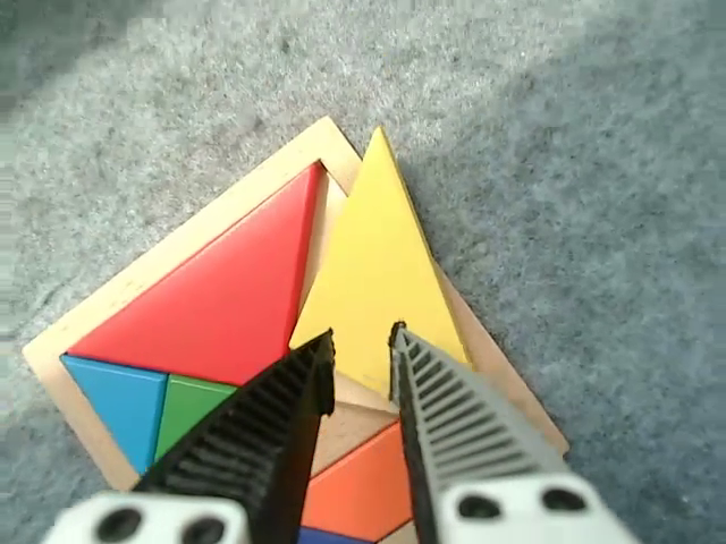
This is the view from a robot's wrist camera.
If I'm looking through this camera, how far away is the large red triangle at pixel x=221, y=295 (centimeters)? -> Maybe 15.6 centimeters.
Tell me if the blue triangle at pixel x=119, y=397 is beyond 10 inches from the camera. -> Nope.
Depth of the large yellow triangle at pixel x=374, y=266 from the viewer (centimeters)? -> The depth is 14.7 centimeters.
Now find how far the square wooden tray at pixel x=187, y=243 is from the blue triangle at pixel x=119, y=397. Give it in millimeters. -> Estimated: 52 millimeters.
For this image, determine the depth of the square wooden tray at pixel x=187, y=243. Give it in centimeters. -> It's roughly 15.7 centimeters from the lens.
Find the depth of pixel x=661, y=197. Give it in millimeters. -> About 155 millimeters from the camera.
